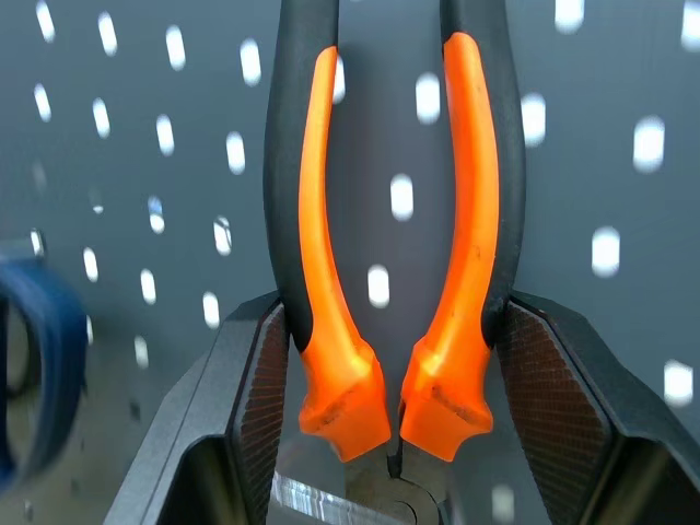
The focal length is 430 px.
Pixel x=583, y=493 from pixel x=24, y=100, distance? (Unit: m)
0.184 m
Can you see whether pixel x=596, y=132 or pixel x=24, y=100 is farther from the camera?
Pixel x=24, y=100
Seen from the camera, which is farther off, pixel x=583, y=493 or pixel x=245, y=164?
Pixel x=245, y=164
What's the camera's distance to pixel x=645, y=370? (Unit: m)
0.094 m
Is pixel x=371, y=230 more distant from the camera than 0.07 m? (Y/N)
Y
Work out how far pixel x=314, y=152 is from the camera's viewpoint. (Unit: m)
0.084 m
